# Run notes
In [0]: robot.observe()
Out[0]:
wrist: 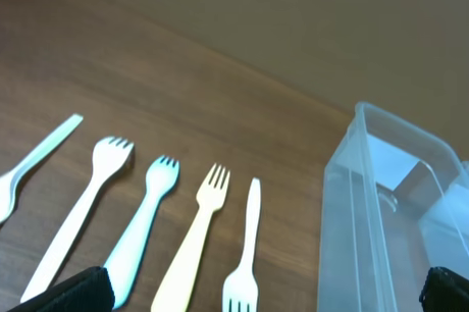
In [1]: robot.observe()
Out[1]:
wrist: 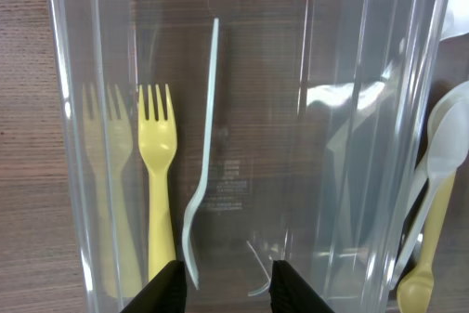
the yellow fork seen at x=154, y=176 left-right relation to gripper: left
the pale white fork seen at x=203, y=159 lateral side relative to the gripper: left
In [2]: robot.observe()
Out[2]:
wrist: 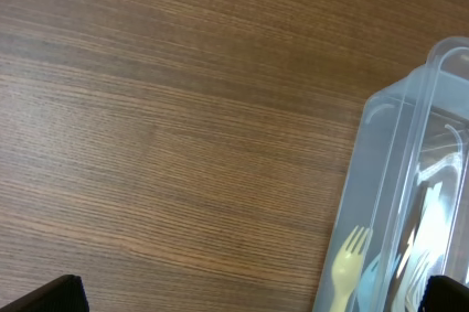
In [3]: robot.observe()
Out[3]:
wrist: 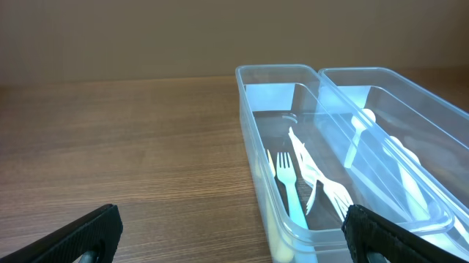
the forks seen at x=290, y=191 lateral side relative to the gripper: right
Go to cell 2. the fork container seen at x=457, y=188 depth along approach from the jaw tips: 21 cm
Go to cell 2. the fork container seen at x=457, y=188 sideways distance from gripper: 18 cm to the right
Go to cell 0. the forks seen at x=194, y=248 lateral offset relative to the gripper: 6 cm to the left
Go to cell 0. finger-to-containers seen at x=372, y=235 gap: 14 cm
